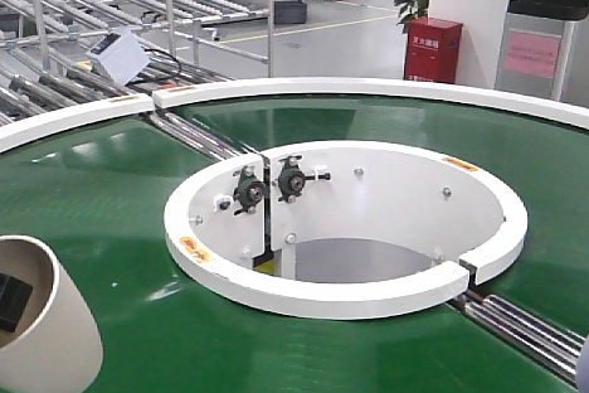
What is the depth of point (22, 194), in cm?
123.5
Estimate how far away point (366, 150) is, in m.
1.36
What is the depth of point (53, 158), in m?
1.42
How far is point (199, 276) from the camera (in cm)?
92.1
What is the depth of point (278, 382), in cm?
75.2
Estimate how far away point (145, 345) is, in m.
0.82
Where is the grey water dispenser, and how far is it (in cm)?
(556, 47), 332.0 cm
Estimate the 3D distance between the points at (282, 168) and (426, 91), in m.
0.66
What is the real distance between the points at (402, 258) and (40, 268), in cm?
215.1
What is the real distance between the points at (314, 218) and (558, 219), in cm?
51.8
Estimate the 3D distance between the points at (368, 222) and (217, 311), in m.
0.62
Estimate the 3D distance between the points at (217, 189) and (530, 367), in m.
0.67
